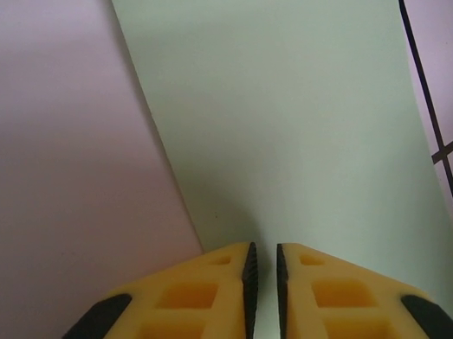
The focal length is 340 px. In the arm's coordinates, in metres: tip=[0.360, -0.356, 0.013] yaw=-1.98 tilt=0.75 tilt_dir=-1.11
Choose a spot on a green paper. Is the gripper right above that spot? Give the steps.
Green paper: pixel (279, 97)
Going straight down, the gripper lands at: (259, 255)
Offset right in the picture: about 0.006 m
Offset up in the picture: about 0.046 m
Picture right, in the arm's axes = (cos(yaw), sin(yaw)) = (cos(-1.98), sin(-1.98)) = (-0.398, -0.917)
Picture up, in the arm's axes = (-sin(yaw), cos(yaw)) = (0.917, -0.398)
Move = offset right * picture right + offset up * picture up = 0.006 * (-0.398, -0.917) + 0.046 * (0.917, -0.398) = (0.040, -0.024) m
Goal = tip + move = (0.360, -0.356) + (0.040, -0.024) = (0.400, -0.380) m
Length of the move = sqrt(0.040^2 + (-0.024)^2) = 0.047 m
Lined up (within 0.02 m)? 0.047 >= 0.02, so no
